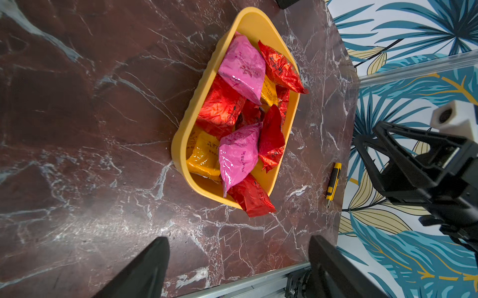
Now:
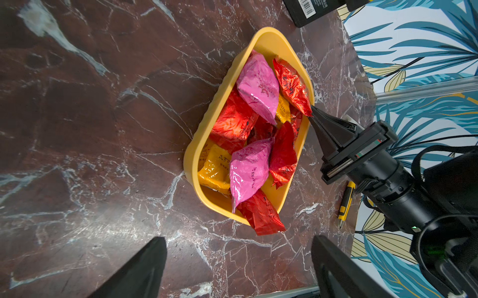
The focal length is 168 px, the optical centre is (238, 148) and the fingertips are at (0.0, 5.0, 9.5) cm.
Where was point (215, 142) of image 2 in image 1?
[202, 128]
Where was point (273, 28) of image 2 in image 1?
[256, 8]
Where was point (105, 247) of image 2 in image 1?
[95, 242]
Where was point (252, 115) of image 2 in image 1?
[239, 100]
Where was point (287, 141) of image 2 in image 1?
[275, 125]
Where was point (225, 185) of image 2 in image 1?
[215, 172]
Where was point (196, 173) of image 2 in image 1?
[185, 161]
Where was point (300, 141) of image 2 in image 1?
[288, 124]
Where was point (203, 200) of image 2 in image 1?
[194, 187]
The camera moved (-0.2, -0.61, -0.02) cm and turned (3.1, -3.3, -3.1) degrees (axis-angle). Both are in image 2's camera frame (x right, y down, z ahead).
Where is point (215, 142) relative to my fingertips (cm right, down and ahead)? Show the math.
Match in image 1: (202, 128)
Lens distortion: small
Without the rotation = (202, 128) rotated by (-3.1, 3.3, 3.1) degrees = (213, 136)
Shift in y = 136 - 142 = -6 px, too small to triangulate
Depth ~ 21.0 cm
Right of the camera = (x - centre x) * depth / focal length = (215 - 238) * 21.0 / 168 = -2.9 cm
Down from the camera = (y - centre y) * depth / focal length = (142 - 148) * 21.0 / 168 = -0.8 cm
From the fingertips = (right, down, depth) - fingertips = (-2.9, -0.8, 21.0) - (0.0, 5.0, 9.5) = (-2.9, -5.8, 11.5) cm
Between the fingers? no
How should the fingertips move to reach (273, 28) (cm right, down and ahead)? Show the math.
Match in image 1: (256, 8)
Lens distortion: small
Without the rotation = (256, 8) rotated by (-3.1, 3.3, 3.1) degrees = (272, 23)
Shift in y = 23 - 28 = -5 px, too small to triangulate
Depth ~ 22.9 cm
Right of the camera ~ 4.8 cm
Down from the camera ~ -15.4 cm
From the fingertips = (right, down, depth) - fingertips = (4.8, -15.4, 22.9) - (0.0, 5.0, 9.5) = (4.8, -20.4, 13.4) cm
Between the fingers? no
